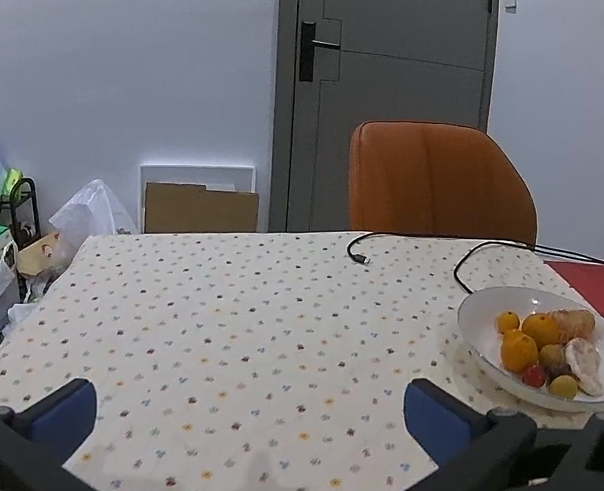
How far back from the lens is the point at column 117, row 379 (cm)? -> roughly 38.1 centimeters
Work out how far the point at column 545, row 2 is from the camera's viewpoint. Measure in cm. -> roughly 137.8 centimeters
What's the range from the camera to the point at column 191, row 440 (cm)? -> roughly 32.9 centimeters
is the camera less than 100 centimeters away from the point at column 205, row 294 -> yes
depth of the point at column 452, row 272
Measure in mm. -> roughly 637 millimeters
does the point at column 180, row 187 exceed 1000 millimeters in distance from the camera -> yes
